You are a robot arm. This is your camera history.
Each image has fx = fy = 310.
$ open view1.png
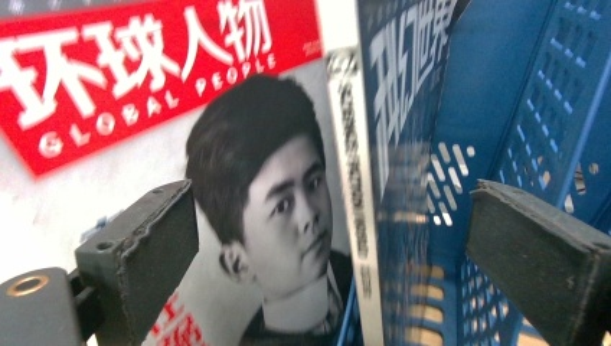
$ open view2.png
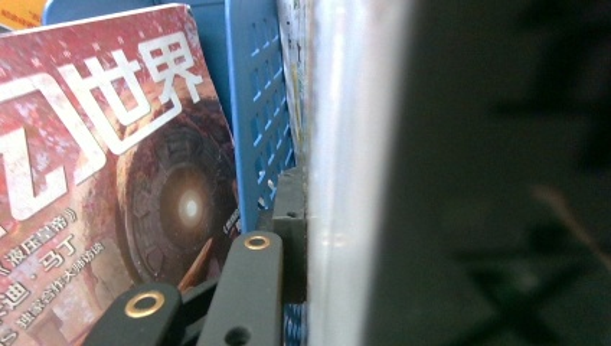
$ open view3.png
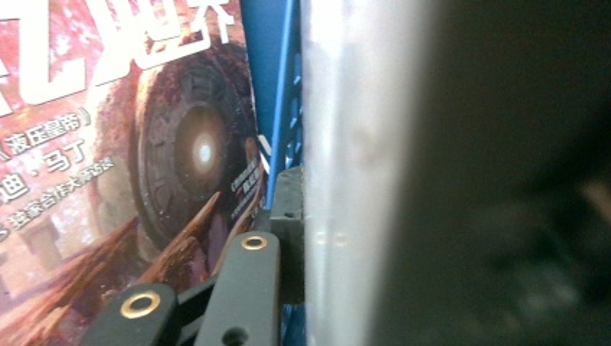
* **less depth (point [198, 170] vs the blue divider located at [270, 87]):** Point [198, 170].
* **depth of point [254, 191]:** 22.8 centimetres.
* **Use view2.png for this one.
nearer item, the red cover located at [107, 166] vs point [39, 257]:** Point [39, 257].
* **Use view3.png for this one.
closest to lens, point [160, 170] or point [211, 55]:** Point [160, 170].
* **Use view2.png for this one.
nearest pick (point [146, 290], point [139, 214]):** Point [146, 290].
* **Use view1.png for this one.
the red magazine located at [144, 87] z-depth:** 13.1 centimetres.
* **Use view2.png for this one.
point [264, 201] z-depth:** 15.8 centimetres.
